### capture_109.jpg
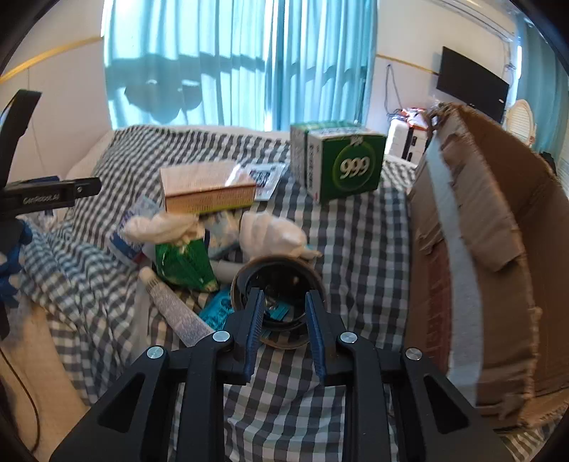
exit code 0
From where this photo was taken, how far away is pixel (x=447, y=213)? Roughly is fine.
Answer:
Looks like 0.13 meters.
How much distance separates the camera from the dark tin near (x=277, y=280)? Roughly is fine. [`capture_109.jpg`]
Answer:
About 0.18 meters from the camera.
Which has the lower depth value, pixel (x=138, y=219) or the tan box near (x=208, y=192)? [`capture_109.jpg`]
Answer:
Pixel (x=138, y=219) is nearer.
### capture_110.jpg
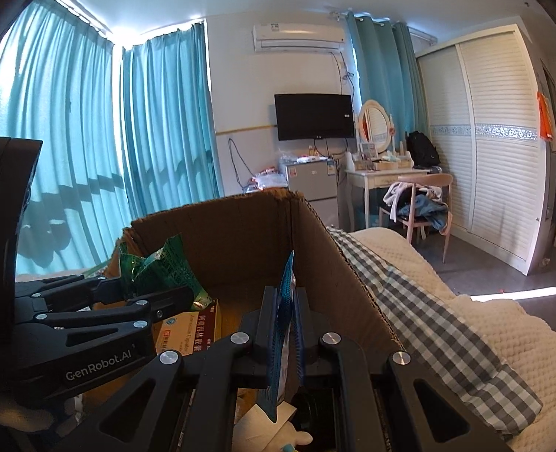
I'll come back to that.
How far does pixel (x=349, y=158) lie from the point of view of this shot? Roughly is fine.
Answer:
The camera is 1.94 meters from pixel (x=349, y=158).
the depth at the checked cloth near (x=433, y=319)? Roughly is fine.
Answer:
0.21 meters, roughly.
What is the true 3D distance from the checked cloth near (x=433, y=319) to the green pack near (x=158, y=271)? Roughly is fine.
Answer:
About 0.28 meters.
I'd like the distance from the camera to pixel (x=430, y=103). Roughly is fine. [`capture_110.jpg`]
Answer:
Close to 1.85 meters.
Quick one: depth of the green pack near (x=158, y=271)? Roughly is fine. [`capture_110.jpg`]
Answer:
It's about 0.14 meters away.
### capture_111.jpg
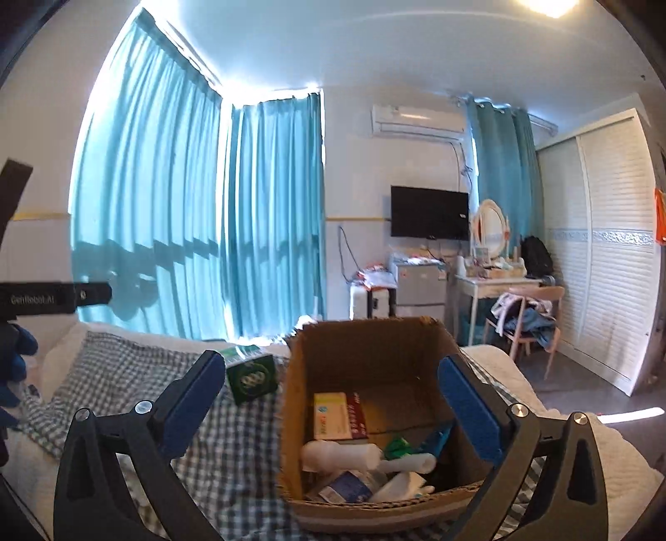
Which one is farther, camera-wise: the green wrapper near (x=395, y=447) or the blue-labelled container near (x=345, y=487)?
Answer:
I'd go with the green wrapper.
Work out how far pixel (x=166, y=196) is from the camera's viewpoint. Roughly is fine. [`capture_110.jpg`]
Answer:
Around 2.01 meters.
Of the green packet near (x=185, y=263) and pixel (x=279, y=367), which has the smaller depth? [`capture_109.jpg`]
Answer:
I'd say pixel (x=279, y=367).
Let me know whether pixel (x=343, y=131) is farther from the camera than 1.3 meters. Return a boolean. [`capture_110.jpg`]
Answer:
true
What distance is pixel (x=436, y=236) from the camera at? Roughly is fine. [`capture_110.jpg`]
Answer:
Pixel (x=436, y=236) sits about 1.95 meters away.
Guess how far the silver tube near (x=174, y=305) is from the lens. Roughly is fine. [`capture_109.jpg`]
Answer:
It's 0.19 meters away.
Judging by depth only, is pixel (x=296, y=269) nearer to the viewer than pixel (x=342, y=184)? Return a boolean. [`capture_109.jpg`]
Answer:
true
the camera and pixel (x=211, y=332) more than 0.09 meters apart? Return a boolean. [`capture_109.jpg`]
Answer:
true
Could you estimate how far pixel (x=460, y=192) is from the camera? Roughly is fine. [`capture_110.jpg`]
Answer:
About 1.75 meters from the camera.
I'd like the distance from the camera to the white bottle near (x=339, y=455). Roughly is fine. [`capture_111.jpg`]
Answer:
The camera is 0.24 meters from the white bottle near (x=339, y=455).
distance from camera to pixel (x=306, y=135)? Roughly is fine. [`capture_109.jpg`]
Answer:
I'd say 0.21 meters.
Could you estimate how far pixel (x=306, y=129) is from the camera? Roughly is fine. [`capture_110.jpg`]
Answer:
About 1.90 meters.
